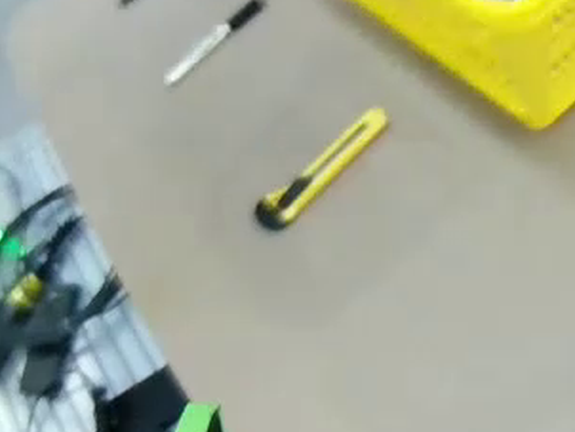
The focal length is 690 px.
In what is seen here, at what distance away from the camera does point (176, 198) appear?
65.9 centimetres

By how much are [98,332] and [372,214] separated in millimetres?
423

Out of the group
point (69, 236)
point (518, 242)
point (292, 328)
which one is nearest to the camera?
point (518, 242)

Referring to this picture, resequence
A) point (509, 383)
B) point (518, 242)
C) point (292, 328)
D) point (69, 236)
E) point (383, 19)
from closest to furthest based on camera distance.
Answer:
point (509, 383), point (518, 242), point (292, 328), point (383, 19), point (69, 236)

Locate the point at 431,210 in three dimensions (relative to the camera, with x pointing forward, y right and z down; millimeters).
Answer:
(544, 114, -4)

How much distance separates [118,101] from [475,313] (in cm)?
47.1

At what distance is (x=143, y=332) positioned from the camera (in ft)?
2.614

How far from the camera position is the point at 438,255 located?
1.714 feet

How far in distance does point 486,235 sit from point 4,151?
81.9 cm

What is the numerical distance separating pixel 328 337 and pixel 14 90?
2308 millimetres

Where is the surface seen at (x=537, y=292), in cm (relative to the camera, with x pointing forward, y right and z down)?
(47.6, 17.9, 5.6)

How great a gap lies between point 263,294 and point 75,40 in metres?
0.486

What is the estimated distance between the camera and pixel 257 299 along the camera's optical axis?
0.573 meters

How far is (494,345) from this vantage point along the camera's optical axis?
1.553 feet

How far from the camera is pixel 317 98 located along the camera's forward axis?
645mm

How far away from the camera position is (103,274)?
85.4cm

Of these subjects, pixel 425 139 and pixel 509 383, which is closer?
pixel 509 383

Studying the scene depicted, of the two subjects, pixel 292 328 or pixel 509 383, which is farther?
pixel 292 328

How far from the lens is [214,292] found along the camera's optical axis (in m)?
0.594

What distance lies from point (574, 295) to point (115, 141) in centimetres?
49.5

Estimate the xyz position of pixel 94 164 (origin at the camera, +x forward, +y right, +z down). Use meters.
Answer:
(0.734, -0.211, -0.054)

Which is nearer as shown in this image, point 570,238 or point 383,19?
point 570,238

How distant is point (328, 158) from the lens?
594 millimetres
